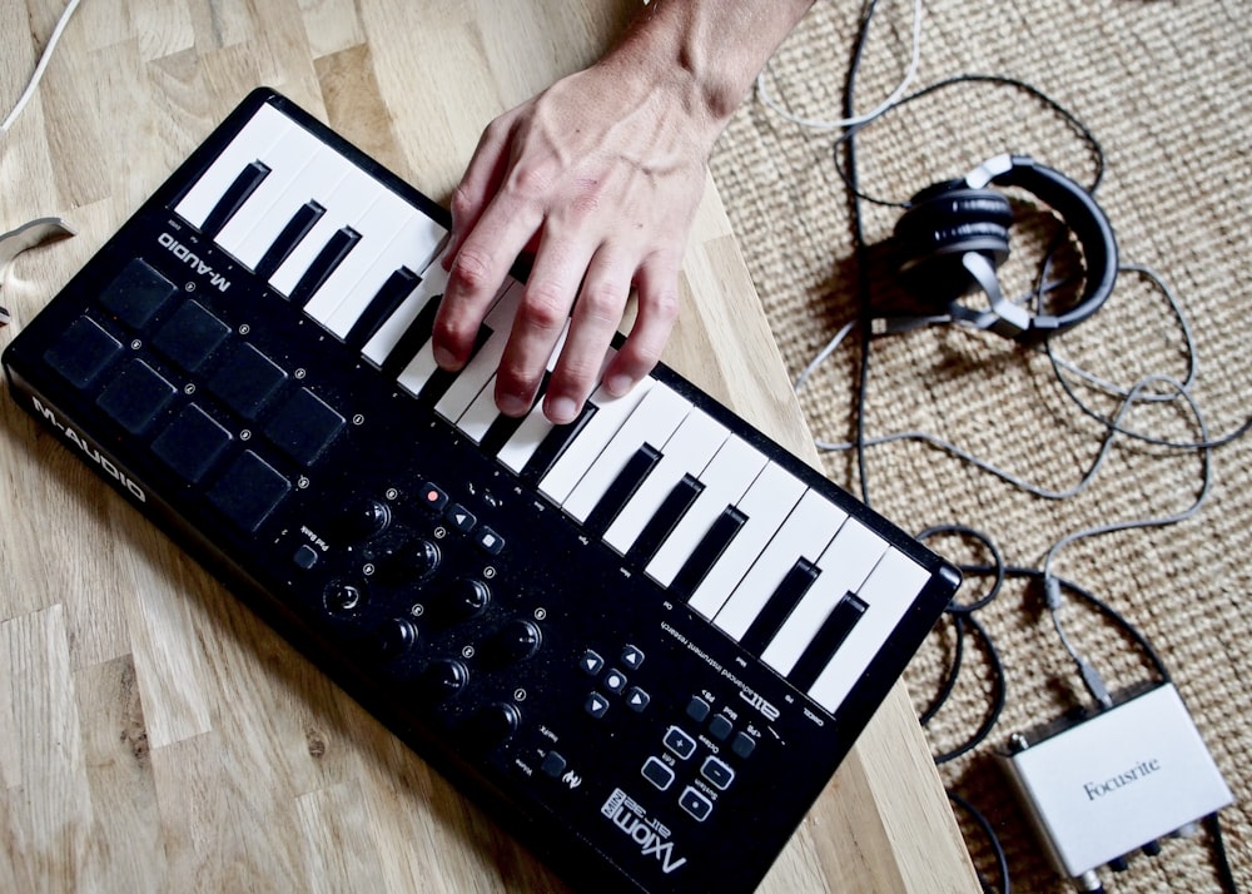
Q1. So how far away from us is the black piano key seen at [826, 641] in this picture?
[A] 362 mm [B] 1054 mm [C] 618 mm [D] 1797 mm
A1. C

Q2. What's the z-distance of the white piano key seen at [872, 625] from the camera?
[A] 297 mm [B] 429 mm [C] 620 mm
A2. C

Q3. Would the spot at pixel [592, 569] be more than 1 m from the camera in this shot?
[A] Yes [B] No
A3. B

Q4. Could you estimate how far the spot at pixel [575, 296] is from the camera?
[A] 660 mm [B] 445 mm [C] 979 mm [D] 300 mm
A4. A

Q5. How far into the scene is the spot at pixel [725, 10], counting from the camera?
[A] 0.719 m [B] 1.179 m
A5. A

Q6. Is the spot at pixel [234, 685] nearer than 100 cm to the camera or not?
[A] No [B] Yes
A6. B

